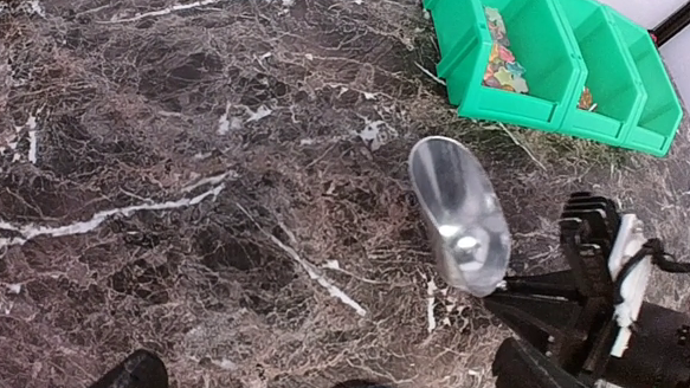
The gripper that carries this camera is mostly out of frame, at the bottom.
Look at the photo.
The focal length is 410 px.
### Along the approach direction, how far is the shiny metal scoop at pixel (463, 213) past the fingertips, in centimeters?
16.5 centimeters.

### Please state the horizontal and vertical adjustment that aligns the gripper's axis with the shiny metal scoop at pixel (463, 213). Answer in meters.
0.092 meters to the right; 0.054 meters down.

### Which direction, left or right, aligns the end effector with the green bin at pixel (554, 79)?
Right.

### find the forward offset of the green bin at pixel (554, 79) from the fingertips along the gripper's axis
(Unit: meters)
0.289 meters.

